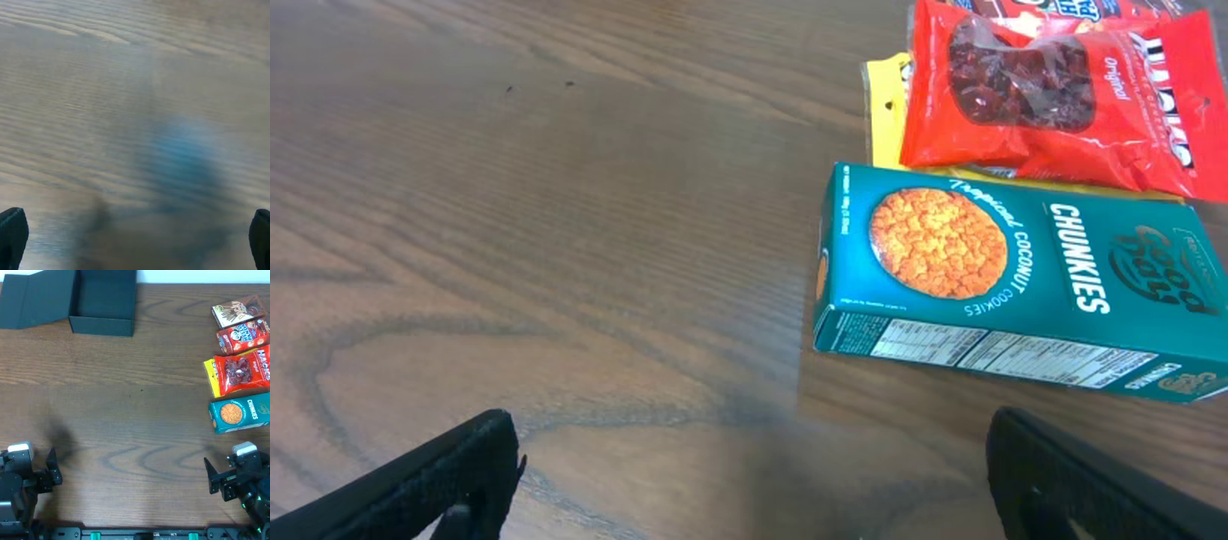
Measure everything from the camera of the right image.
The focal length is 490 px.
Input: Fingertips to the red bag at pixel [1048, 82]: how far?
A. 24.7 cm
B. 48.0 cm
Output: A
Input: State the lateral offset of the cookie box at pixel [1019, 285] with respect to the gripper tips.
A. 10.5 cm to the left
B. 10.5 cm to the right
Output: B
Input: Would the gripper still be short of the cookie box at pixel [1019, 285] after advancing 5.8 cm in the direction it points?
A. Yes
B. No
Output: A
